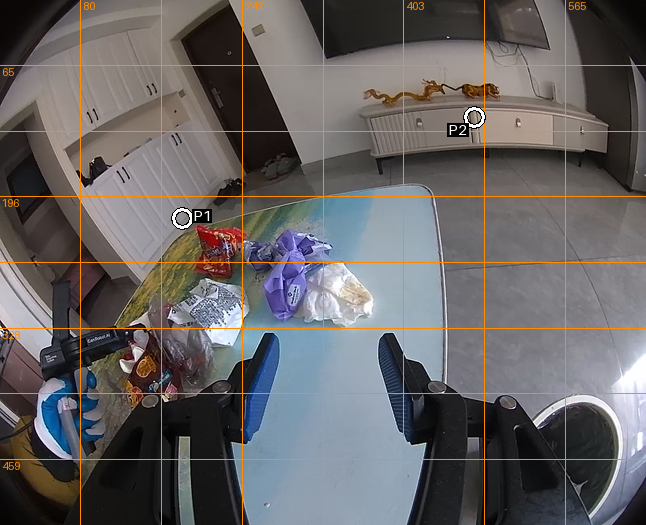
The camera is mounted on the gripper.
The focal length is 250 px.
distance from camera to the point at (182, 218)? roughly 1993 millimetres
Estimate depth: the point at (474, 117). roughly 1013 millimetres
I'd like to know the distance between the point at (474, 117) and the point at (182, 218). roughly 2416 millimetres
